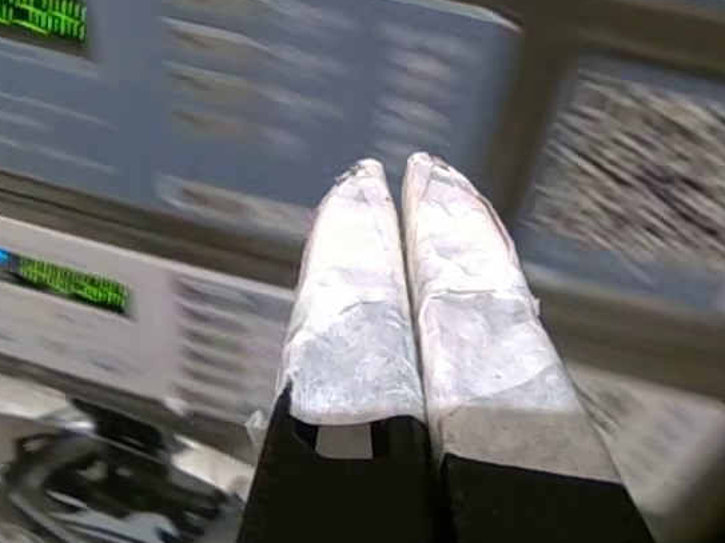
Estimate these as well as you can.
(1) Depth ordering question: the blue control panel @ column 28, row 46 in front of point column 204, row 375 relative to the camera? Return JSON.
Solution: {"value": true}
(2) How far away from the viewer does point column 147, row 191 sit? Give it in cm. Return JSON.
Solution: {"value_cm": 29.0}
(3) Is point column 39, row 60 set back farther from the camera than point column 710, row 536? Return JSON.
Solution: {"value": false}
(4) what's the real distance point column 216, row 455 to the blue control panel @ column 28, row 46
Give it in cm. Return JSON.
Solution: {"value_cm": 28.6}
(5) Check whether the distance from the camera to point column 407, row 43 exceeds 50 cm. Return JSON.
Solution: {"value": false}
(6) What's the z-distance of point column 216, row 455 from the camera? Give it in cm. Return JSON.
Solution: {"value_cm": 48.1}
